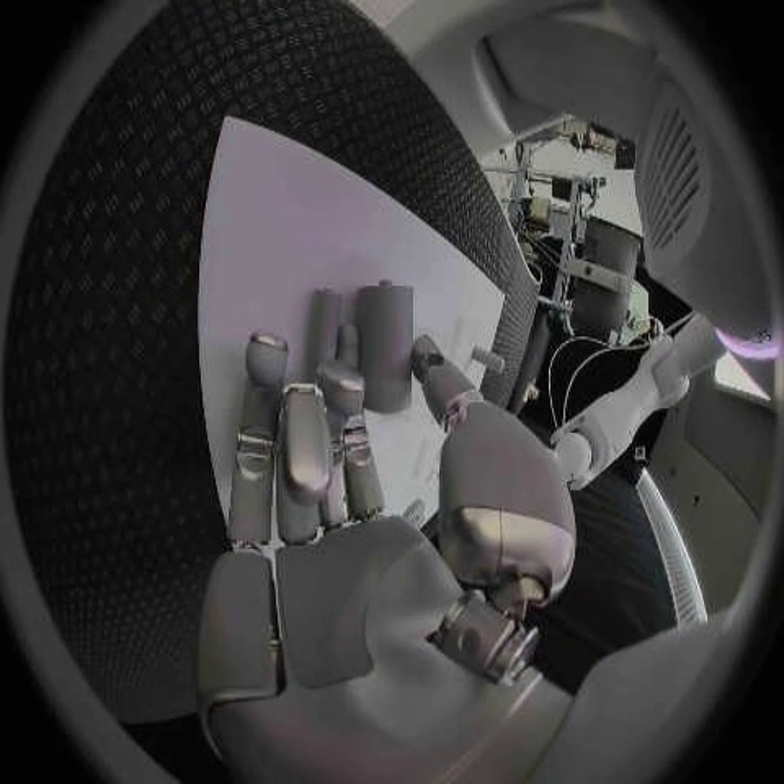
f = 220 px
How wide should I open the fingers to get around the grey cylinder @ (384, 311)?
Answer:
I'd put it at 3.0 centimeters.
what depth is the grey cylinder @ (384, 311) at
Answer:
12.2 centimeters.
